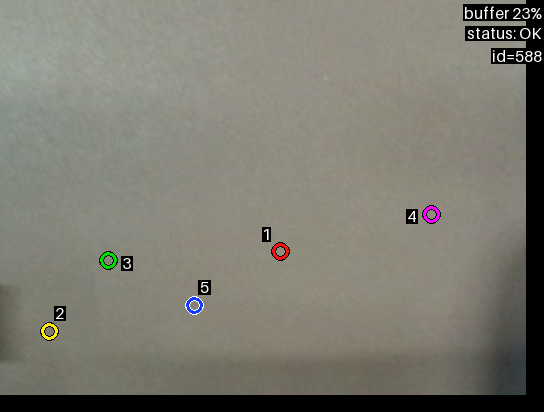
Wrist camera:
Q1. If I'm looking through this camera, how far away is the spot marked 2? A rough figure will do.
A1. Around 246 mm.

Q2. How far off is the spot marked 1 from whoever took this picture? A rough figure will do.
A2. Around 231 mm.

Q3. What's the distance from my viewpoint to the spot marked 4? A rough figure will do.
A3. Around 222 mm.

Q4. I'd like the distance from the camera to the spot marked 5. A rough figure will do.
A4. Around 237 mm.

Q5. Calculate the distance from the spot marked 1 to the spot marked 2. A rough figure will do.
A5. Around 78 mm.

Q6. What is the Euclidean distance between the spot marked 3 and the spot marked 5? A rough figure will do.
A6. Around 30 mm.

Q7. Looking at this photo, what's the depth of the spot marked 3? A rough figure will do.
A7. Around 240 mm.

